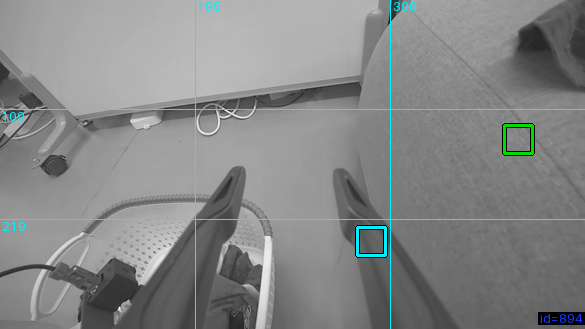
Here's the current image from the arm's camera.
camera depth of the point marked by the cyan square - 0.070 meters
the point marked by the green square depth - 0.113 meters
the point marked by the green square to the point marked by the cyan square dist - 0.111 meters
